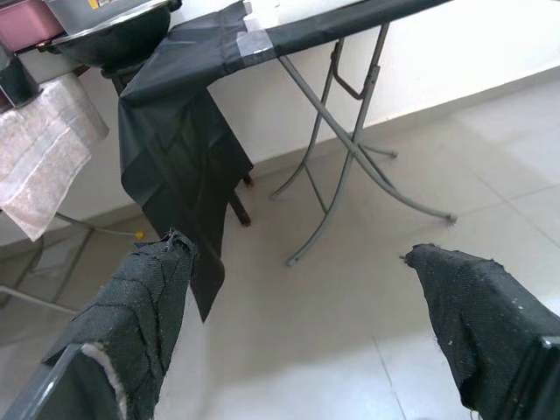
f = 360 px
please estimate depth for pixel (61,197)
A: 88.8 cm
B: 125.4 cm
C: 62.8 cm
-> A
please estimate depth for pixel (488,266)
A: 10.6 cm
B: 7.6 cm
-> B
please estimate depth for pixel (206,32)
A: 162.4 cm
B: 323.6 cm
C: 81.5 cm
D: 40.9 cm
-> C
